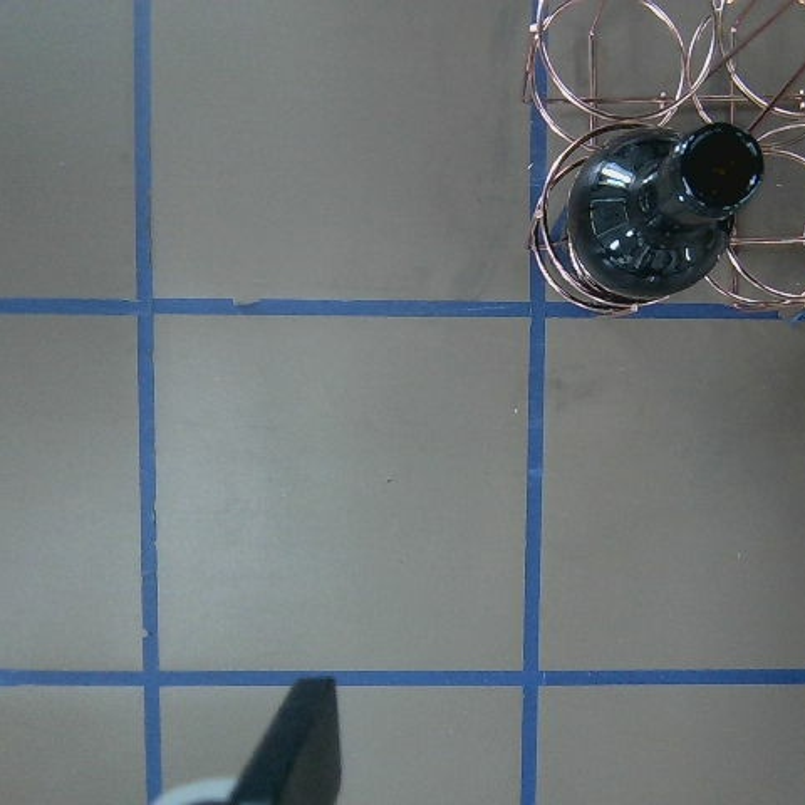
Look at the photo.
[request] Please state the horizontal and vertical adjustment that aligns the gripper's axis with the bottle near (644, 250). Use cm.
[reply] Shift 4.1 cm right and 10.6 cm up.
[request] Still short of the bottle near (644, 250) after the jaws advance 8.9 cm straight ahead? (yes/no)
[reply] Yes
